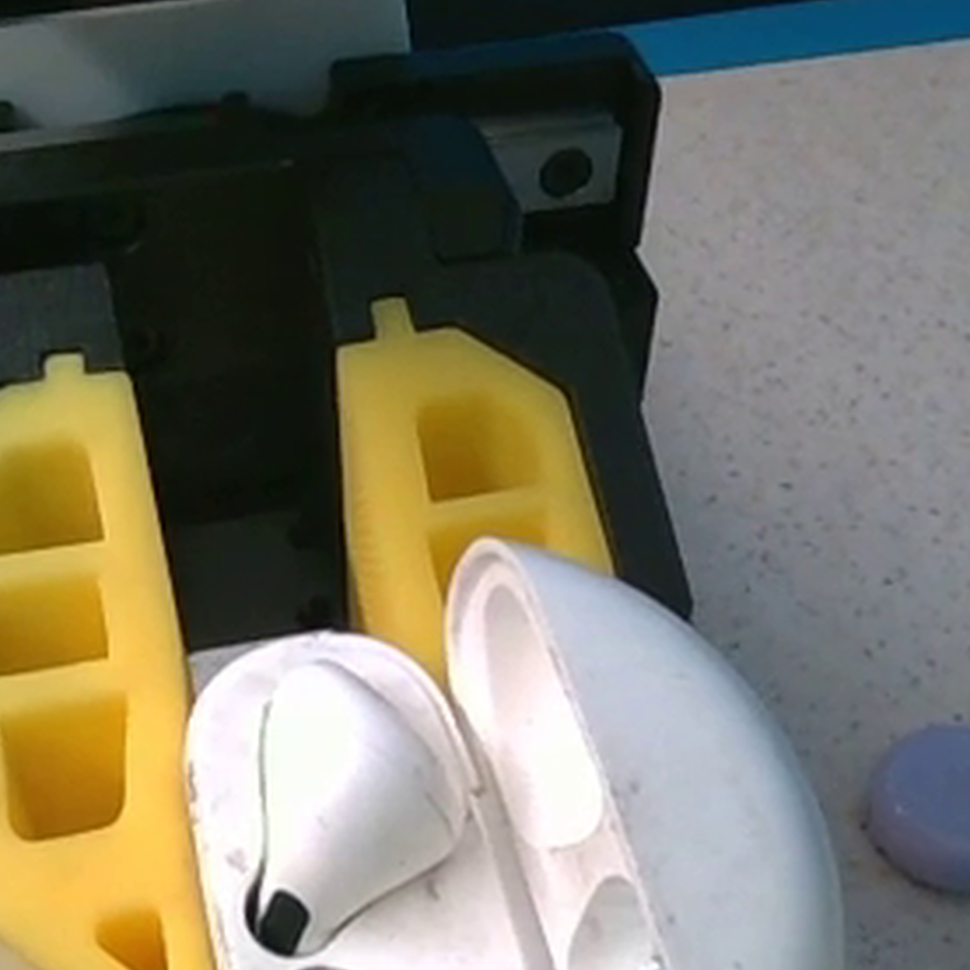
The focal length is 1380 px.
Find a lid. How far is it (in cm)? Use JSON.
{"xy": [695, 915], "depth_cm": 8.0}
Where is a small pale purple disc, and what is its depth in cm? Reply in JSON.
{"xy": [961, 810], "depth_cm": 36.0}
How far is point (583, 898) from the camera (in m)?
0.089
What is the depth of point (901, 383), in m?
0.510
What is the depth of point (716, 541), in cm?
46.4
